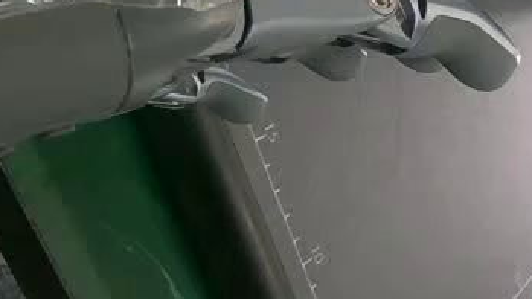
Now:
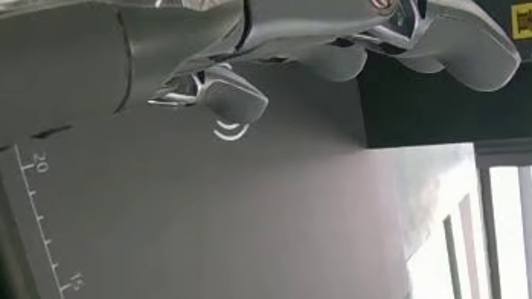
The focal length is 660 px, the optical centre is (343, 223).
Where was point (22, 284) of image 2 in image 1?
[215, 134]
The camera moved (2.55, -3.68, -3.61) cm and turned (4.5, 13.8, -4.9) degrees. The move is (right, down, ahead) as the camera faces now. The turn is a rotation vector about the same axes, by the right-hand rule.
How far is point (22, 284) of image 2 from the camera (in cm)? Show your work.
Match in image 1: (215, 134)
Lens distortion: small
Corrected for the turn = (215, 134) rotated by (-4.5, -13.8, 4.9) degrees = (47, 163)
Disparity in y = 163 - 284 = -121 px
Pixels from centre = 163 - 223 = -60 px
Depth = (focal length · move down - pixels from centre · move ahead) / disparity = (660 · (-3.68) - (-60) · (-3.61)) / (-121) = (-2428.8 - 216.6) / (-121) = -2645.4 / (-121) = 21.9 cm
